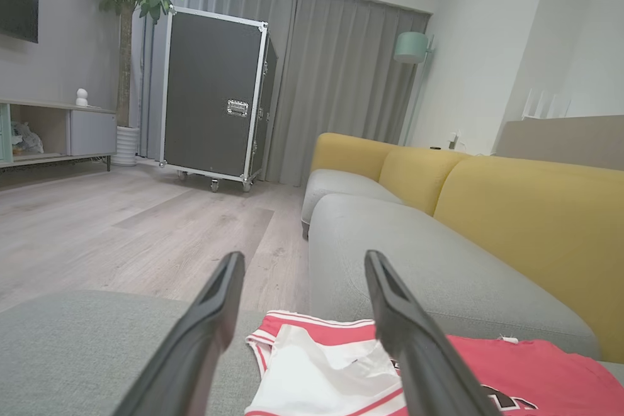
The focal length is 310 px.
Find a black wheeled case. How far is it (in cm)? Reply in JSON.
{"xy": [211, 90], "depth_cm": 231.7}
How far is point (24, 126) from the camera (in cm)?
191.9
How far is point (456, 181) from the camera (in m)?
1.446
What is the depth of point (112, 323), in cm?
32.8
